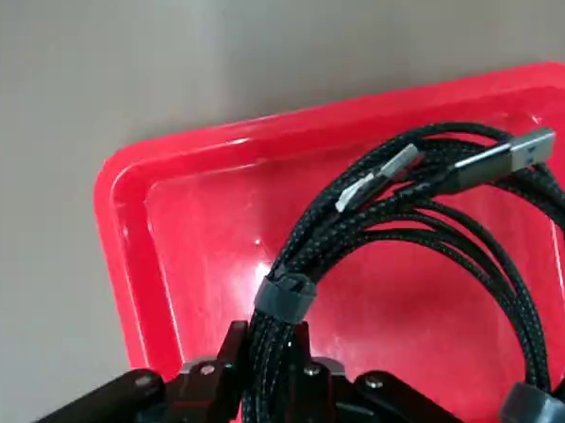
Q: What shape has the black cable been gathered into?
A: It is wound into a rounded loop.
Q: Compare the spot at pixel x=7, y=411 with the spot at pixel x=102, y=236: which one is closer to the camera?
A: The spot at pixel x=102, y=236
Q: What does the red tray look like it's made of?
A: Shiny plastic
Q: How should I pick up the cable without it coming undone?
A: Grip the bundle where a strap holds it together, and leave the straps fastened.
